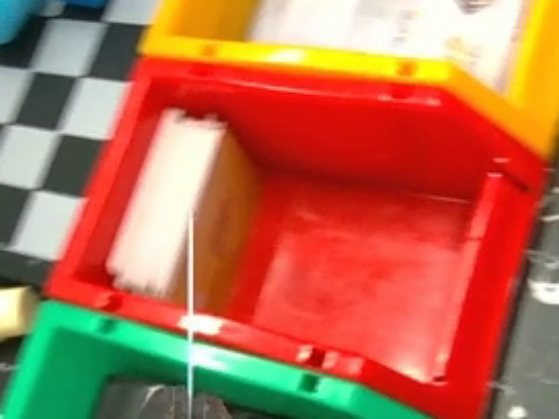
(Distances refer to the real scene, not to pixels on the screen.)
How far apart, point to point, are the spot at pixel (44, 48) and the spot at pixel (17, 321)?
16.7 cm
How far apart, point to point, are the spot at pixel (455, 319) and the spot at pixel (183, 93)?
15.7 cm
How far apart, point to point, are the spot at pixel (163, 105) and the spot at pixel (109, 292)?
10.0 cm
By what amount is the spot at pixel (17, 321) deeper than the spot at pixel (455, 319)?
7.9 cm
From the camera, how far is the spot at pixel (163, 105)?
38.0 cm
How far back from the lens is the spot at pixel (109, 292)?
32.5 cm
How much distance separates the camera from the spot at pixel (183, 93)?
37.4 cm
